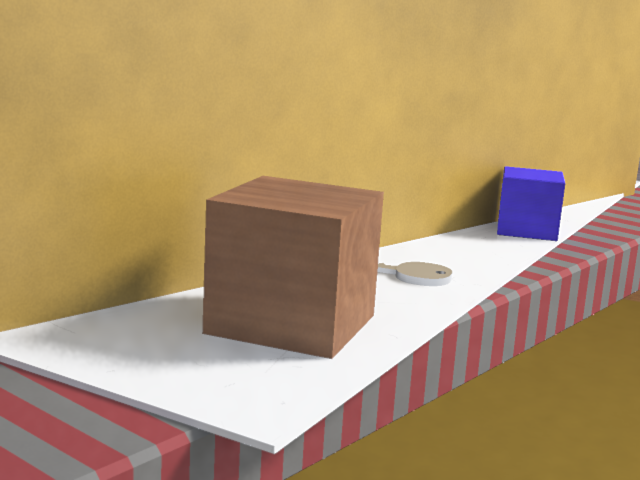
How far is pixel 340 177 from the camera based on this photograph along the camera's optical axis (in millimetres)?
364

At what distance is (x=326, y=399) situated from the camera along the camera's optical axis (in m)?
0.247

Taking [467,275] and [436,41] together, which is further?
[436,41]

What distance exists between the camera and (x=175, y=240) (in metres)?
0.315

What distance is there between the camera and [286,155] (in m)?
0.342

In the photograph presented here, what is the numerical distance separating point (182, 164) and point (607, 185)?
285 mm

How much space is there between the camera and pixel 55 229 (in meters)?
0.283

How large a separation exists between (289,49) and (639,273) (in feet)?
0.703

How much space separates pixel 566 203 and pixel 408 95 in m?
0.145

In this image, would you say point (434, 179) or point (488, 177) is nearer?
point (434, 179)

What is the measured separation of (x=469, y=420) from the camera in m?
2.342

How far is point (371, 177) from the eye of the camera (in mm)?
377

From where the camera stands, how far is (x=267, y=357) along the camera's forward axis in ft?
0.890

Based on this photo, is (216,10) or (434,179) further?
(434,179)

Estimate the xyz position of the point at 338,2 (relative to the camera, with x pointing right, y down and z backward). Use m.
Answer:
(0.007, -0.085, -0.342)

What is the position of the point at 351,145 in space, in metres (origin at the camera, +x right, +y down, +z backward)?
(0.012, -0.036, -0.364)

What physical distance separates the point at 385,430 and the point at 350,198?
2034 millimetres
